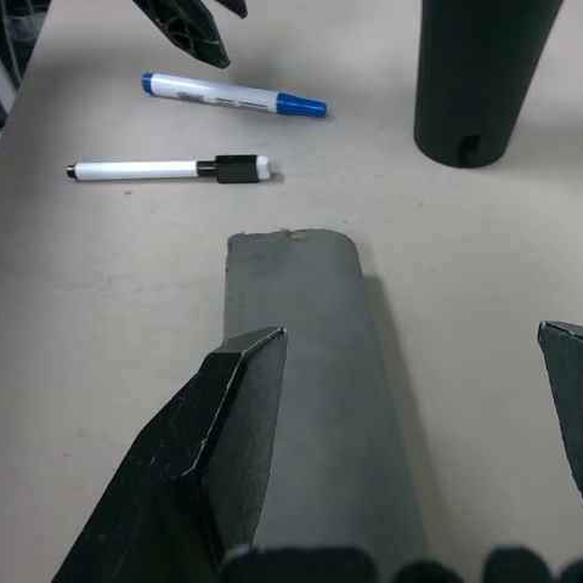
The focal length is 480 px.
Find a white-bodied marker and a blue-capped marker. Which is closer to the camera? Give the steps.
White-bodied marker: at (227, 169), depth ≈ 23.4 cm
Blue-capped marker: at (165, 85), depth ≈ 27.8 cm
Depths: 23.4 < 27.8
Closer to the camera: white-bodied marker
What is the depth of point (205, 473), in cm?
6.1
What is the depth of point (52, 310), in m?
0.19
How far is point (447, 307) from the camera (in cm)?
19.6
